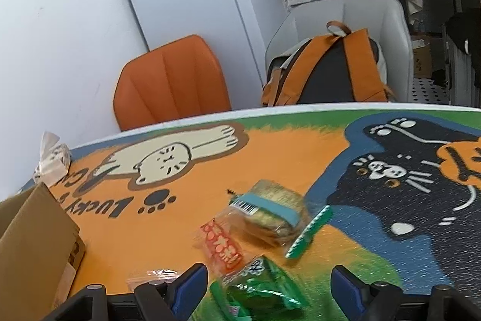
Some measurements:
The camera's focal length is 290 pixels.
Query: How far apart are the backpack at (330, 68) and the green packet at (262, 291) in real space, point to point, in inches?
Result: 24.6 in
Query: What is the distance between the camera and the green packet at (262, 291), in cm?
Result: 15.8 cm
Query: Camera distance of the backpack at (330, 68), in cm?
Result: 63.3 cm
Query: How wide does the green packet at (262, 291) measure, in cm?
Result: 4.7 cm
